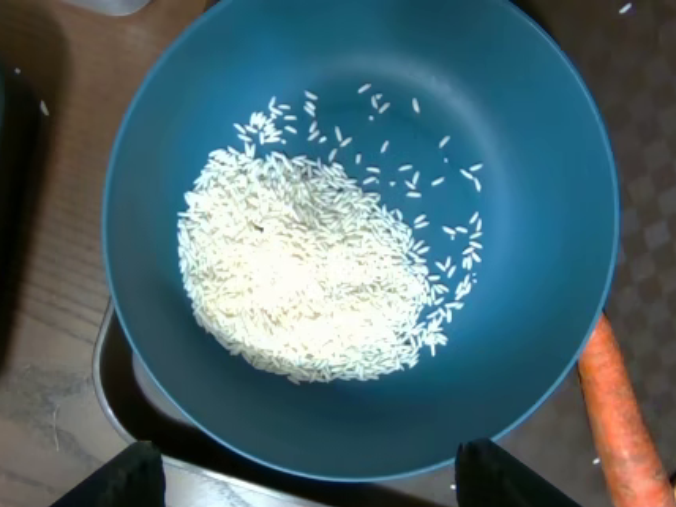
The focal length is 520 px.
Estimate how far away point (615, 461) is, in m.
0.254
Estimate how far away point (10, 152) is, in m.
0.211
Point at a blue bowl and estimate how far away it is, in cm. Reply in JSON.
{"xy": [460, 54], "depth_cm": 21.4}
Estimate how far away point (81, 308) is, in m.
0.246
